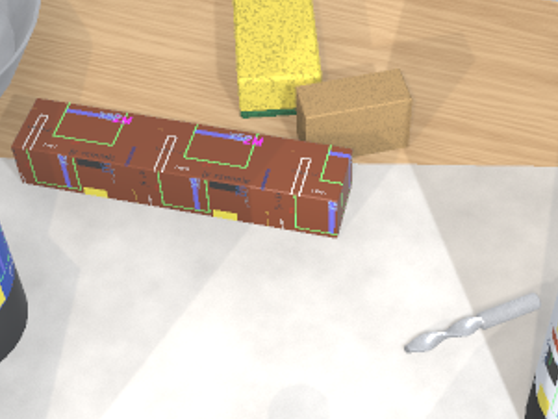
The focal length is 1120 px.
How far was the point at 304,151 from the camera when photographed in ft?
2.293

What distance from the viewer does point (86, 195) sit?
2.397 ft

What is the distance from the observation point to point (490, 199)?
0.718 metres

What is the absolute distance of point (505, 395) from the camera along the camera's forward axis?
62.7 cm

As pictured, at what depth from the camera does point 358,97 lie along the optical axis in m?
0.715

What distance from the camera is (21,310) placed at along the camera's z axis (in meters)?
0.657

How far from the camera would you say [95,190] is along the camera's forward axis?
2.375ft

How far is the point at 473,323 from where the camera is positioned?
0.649 meters

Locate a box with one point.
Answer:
[186,167]
